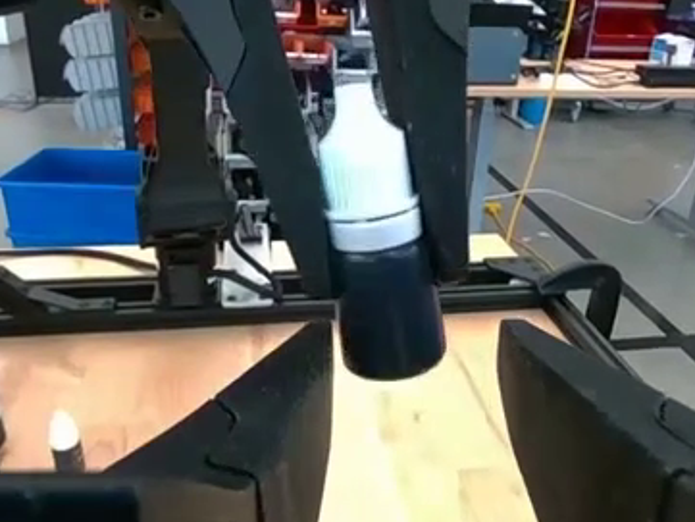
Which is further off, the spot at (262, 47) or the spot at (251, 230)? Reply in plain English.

Of the spot at (262, 47) and the spot at (251, 230), the one farther from the camera is the spot at (251, 230).

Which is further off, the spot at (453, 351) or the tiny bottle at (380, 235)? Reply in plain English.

Of the spot at (453, 351) and the tiny bottle at (380, 235), the one farther from the camera is the spot at (453, 351).

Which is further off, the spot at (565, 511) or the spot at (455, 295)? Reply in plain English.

Of the spot at (565, 511) and the spot at (455, 295), the one farther from the camera is the spot at (455, 295).

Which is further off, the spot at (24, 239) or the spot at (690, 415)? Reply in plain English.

Of the spot at (24, 239) and the spot at (690, 415), the one farther from the camera is the spot at (24, 239).

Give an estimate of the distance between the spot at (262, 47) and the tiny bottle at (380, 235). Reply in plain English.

From the spot at (262, 47) to the tiny bottle at (380, 235) it is 3.5 centimetres.

